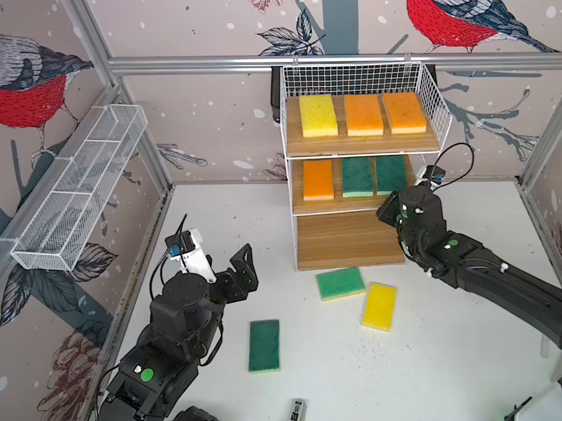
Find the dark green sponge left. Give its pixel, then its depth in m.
(264, 337), 0.887 m
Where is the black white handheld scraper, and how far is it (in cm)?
(297, 409), 76.7 cm
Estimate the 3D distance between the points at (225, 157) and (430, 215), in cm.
79.7
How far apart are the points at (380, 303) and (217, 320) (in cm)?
49.2
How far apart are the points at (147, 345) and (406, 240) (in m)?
0.435
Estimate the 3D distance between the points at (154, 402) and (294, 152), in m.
0.455
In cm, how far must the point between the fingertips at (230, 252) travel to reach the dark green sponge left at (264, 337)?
29.3
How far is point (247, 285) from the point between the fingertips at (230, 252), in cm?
9.5
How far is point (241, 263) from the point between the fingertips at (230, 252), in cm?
9.7
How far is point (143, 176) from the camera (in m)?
1.165
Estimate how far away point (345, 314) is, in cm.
95.2
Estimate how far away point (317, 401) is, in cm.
80.6
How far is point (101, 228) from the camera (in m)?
0.953
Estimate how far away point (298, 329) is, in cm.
91.4
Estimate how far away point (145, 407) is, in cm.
45.0
